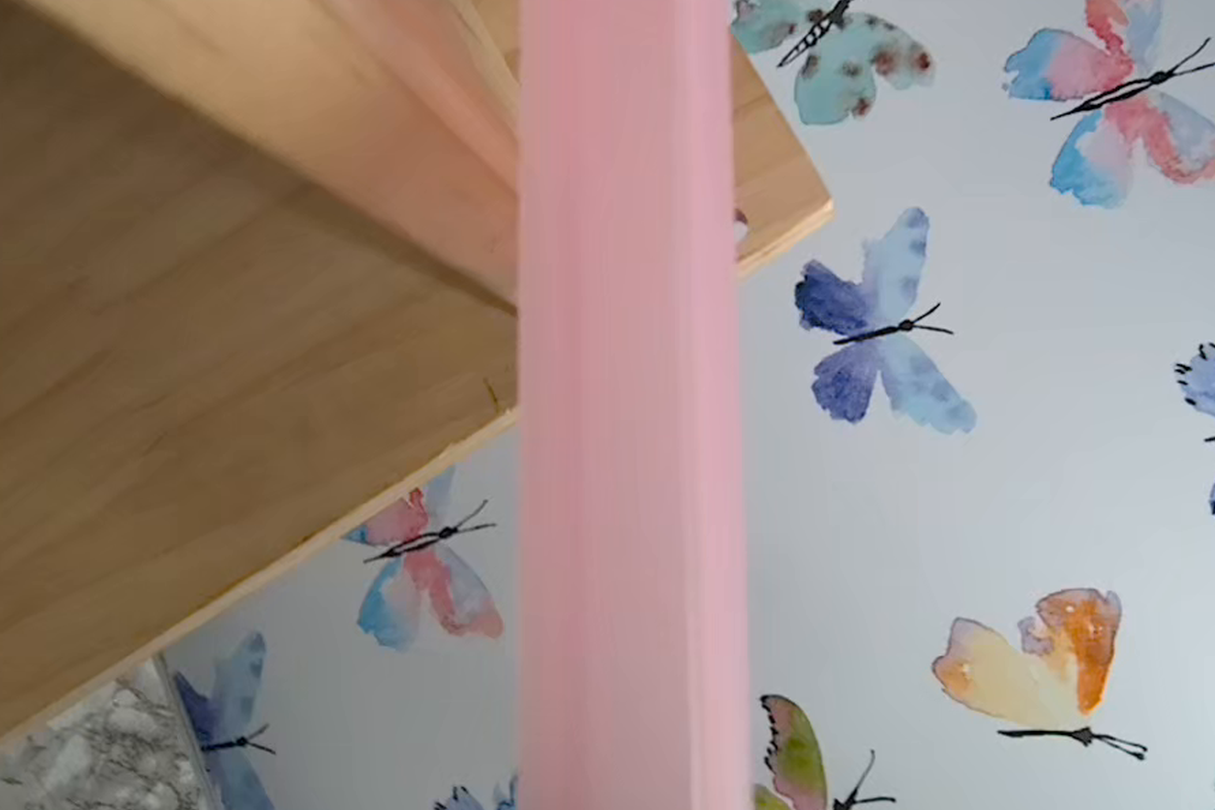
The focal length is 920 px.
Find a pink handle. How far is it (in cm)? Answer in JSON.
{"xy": [636, 581], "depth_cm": 7.9}
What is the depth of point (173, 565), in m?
0.240
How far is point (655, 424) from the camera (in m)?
0.080
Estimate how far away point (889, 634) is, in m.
0.594
